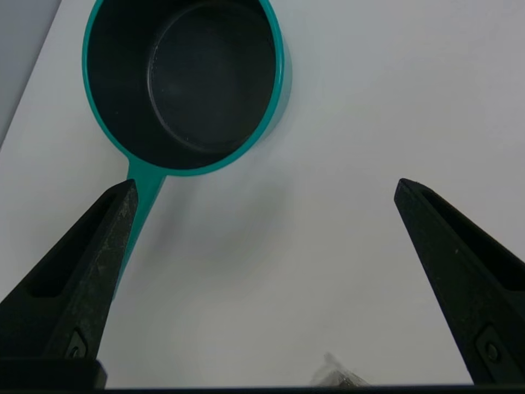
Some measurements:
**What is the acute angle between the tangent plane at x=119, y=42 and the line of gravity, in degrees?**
Around 3 degrees

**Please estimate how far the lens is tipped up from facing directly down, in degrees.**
Around 17 degrees

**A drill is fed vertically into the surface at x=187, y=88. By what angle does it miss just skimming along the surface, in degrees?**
Around 86 degrees

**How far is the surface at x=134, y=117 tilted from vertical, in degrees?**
Around 0 degrees

